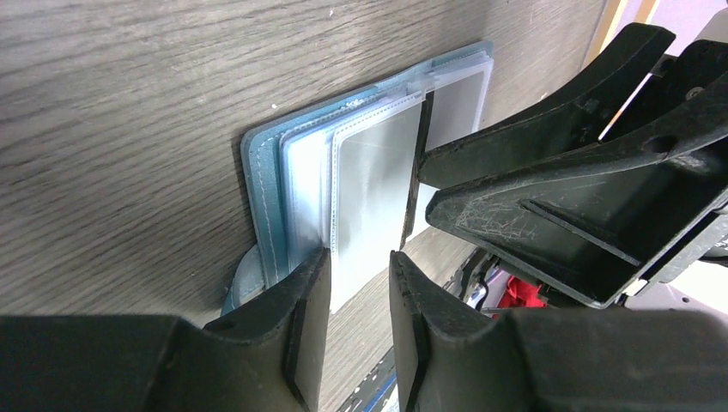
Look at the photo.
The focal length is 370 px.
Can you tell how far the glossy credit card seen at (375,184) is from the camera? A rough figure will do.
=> I'd estimate 6 inches.
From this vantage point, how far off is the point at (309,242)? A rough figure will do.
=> About 6 inches from the camera.
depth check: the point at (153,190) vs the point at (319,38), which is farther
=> The point at (319,38) is the farther one.
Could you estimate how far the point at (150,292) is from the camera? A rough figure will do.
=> Close to 4 inches.
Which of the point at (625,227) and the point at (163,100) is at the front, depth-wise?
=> I'd say the point at (163,100).
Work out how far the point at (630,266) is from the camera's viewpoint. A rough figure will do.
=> Estimated at 5 inches.
